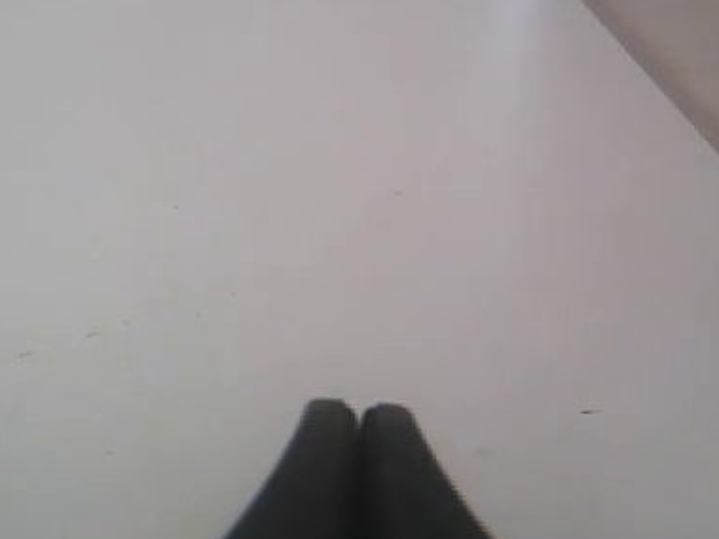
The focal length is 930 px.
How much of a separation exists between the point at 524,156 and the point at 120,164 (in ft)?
0.49

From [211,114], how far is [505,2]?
0.18m

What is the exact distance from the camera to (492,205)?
1.058ft

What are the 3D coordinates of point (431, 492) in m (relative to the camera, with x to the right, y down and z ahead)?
(0.007, 0.022, 0.095)

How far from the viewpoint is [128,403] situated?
0.25 m

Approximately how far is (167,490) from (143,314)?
6.7cm

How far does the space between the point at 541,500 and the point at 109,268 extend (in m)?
0.15

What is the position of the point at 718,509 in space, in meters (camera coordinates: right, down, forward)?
(0.084, 0.056, 0.224)

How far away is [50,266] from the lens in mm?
297

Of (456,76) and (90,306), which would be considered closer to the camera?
(90,306)

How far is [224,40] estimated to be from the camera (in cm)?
43.2

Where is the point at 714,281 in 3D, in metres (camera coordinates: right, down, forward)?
(0.110, 0.004, 0.291)

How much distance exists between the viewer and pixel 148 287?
0.29 metres

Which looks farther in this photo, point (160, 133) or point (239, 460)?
point (160, 133)

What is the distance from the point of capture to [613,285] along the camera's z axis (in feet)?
0.95

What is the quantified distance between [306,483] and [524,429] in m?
0.16

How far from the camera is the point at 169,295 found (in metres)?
0.29

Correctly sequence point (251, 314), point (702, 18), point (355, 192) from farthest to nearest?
1. point (702, 18)
2. point (355, 192)
3. point (251, 314)

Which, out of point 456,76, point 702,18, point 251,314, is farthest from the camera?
point 702,18

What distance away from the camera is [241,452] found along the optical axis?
237 millimetres

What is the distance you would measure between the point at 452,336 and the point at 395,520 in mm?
183

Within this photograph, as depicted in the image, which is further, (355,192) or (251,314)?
(355,192)

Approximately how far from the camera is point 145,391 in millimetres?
254
